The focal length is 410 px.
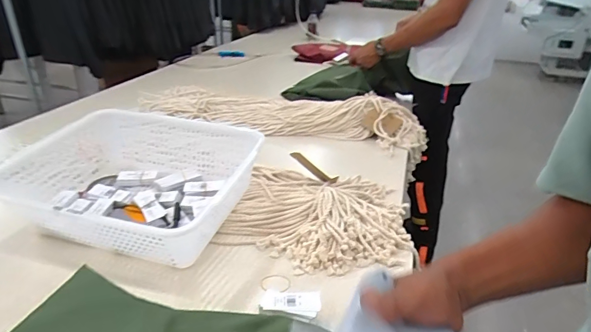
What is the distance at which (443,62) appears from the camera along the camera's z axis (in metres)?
1.357

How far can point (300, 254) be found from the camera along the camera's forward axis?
2.422 feet

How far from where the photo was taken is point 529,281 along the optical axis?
0.356 metres

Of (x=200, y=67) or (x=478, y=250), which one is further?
(x=200, y=67)

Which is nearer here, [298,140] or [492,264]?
[492,264]

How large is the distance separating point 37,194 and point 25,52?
1221mm

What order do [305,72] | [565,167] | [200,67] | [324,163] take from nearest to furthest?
[565,167], [324,163], [200,67], [305,72]

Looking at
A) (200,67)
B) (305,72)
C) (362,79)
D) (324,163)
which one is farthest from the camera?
(305,72)

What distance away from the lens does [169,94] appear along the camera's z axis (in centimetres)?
159.1

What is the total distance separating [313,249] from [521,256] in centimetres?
42.2

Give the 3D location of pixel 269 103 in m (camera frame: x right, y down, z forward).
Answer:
(-0.088, -0.212, 1.416)

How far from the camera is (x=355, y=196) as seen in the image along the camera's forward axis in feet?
2.831

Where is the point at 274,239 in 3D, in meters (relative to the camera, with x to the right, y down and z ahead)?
(-0.039, 0.140, 0.782)

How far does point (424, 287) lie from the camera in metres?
0.306

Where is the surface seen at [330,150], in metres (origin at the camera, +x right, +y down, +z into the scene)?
(0.104, -0.046, 1.224)

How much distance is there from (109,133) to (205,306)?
48.1 centimetres

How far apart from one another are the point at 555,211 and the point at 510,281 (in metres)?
0.079

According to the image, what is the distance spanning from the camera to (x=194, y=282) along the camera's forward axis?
0.683 meters

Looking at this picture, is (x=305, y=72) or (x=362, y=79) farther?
(x=305, y=72)

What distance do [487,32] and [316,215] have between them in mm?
991

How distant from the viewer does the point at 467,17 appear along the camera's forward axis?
1.258 meters

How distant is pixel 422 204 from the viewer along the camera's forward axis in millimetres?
1491

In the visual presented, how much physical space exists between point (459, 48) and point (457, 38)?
3.4cm
